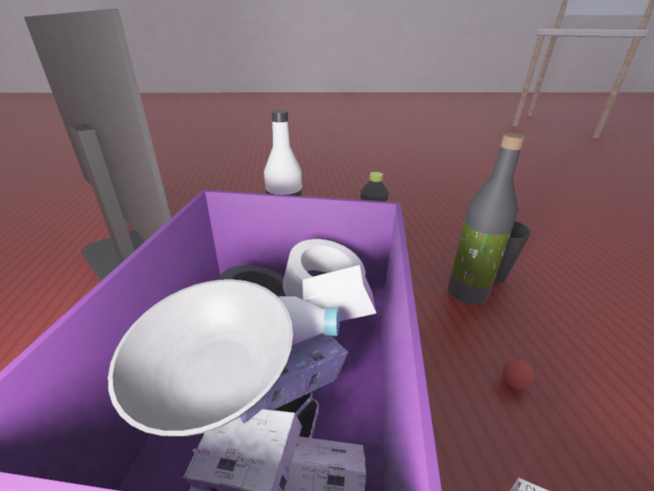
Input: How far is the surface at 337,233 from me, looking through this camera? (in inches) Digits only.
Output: 20.9
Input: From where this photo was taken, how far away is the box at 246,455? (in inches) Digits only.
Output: 12.0
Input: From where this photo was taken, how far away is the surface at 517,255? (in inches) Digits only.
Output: 25.9
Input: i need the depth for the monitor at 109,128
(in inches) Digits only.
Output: 20.7
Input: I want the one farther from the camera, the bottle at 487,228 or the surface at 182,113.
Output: surface at 182,113
